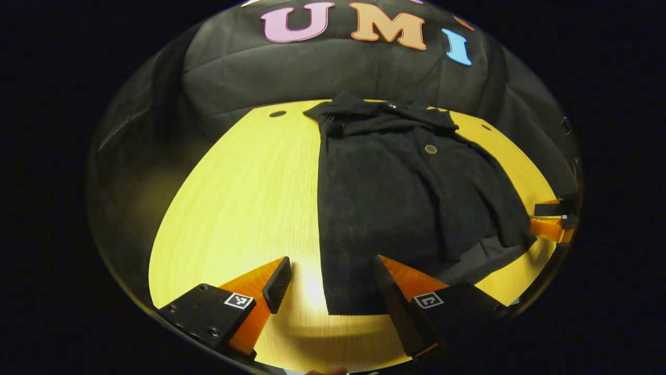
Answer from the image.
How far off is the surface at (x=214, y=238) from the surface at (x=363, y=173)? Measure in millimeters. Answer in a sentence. The real-world distance between the surface at (x=363, y=173) and the surface at (x=214, y=238) is approximately 227 millimeters.
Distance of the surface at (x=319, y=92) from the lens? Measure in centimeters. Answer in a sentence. The estimated depth of the surface at (x=319, y=92) from the camera is 57.8 centimeters.
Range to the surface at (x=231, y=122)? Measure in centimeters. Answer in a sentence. Looking through the camera, the surface at (x=231, y=122) is about 60.4 centimeters away.
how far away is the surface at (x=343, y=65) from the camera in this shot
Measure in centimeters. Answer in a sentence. From the viewpoint of this photo, the surface at (x=343, y=65) is 48.4 centimeters away.
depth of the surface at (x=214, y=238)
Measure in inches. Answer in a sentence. The distance from the camera to the surface at (x=214, y=238) is 6.4 inches.
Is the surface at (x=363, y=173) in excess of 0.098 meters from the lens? yes
